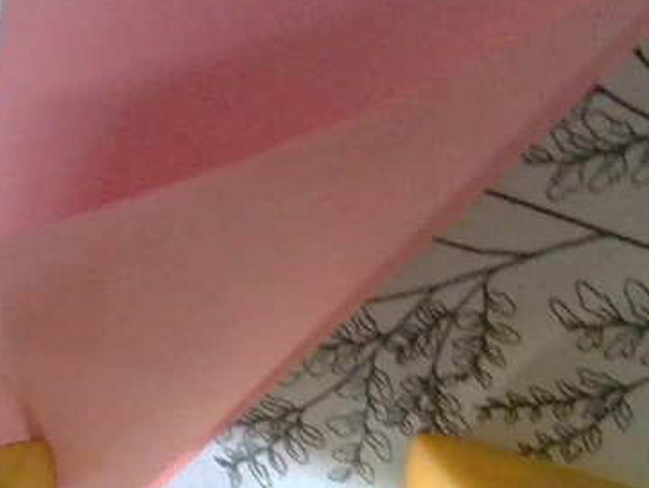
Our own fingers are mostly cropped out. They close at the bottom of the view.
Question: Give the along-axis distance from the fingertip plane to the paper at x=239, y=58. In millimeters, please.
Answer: 20 millimeters

